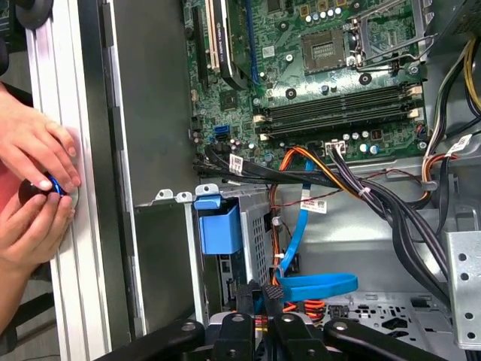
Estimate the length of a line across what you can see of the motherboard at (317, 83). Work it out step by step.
Real span ≈ 24.8 cm
Opposite edges: (190, 83), (422, 83)
Span in the image = 422 - 190 = 232 px
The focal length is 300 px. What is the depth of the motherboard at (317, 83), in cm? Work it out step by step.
Depth = focal length × real span / span in the image = 300 × 24.8 / 232 = 32.1 cm
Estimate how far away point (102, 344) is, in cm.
44.6
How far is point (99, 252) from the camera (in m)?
0.44
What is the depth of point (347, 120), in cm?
29.3
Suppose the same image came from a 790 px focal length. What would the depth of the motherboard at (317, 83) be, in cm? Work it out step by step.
Depth = focal length × real span / span in the image = 790 × 24.8 / 232 = 84.4 cm
